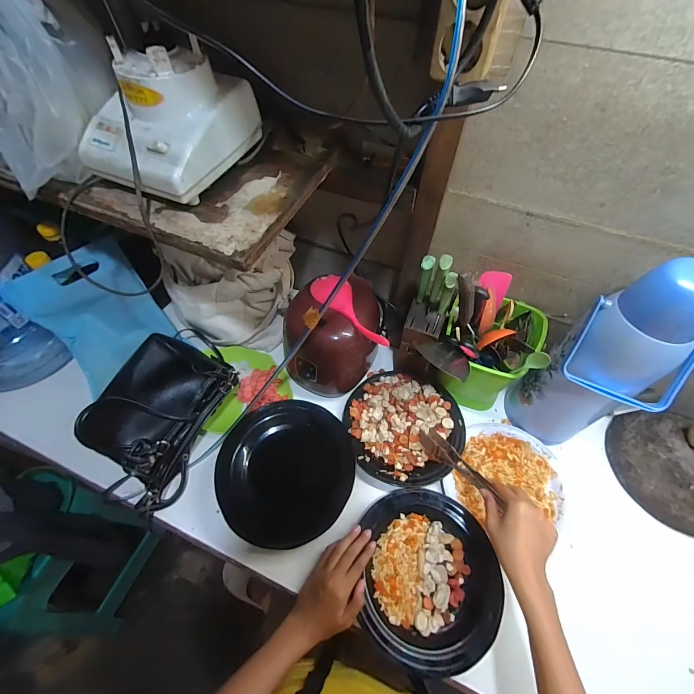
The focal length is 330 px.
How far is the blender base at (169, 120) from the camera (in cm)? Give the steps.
Edge pixels: (83, 132), (262, 132)
Real size ~ 21.7 cm
Size in pixels = 262 - 83 = 179 px
Depth = focal length * real size / size in pixels = 330 * 21.7 / 179 = 40.0 cm
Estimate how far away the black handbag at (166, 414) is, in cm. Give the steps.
Edge pixels: (186, 342), (111, 492)
Real size ~ 30.0 cm
Size in pixels = sqrt((186 - 111)**2 + (492 - 342)**2) = 168 px
Depth = focal length * real size / size in pixels = 330 * 30.0 / 168 = 58.9 cm
